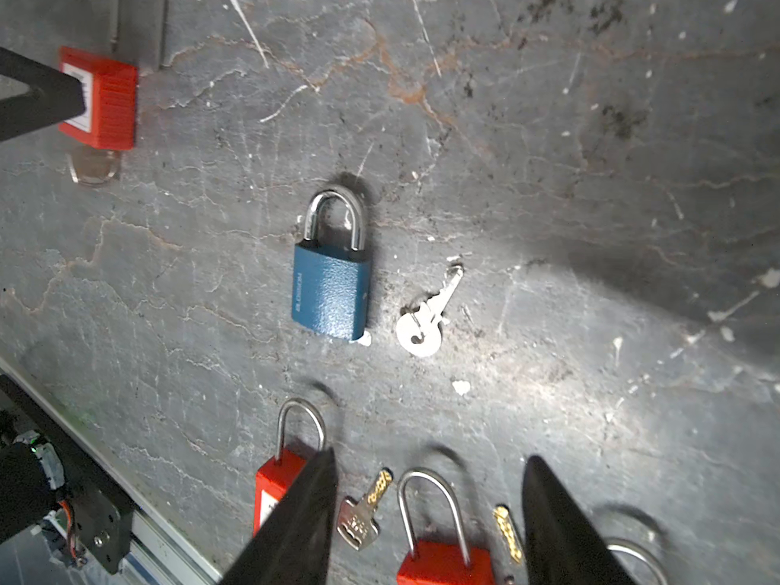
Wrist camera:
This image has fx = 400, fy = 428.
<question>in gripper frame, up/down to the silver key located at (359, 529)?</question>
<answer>down 0.13m</answer>
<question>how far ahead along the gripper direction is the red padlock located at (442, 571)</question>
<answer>0.03m</answer>
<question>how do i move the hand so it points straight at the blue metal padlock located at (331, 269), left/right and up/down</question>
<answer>left 0.04m; up 0.00m</answer>
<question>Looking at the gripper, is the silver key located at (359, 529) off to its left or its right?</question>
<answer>left</answer>
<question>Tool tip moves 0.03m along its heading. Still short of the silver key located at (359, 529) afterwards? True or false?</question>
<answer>true</answer>
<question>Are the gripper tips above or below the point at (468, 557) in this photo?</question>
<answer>above</answer>
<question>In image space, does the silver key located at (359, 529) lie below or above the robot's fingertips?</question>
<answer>below</answer>
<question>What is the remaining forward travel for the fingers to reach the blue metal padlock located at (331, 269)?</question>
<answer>0.09m</answer>
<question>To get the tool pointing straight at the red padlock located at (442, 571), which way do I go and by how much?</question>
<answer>right 0.01m; down 0.11m</answer>
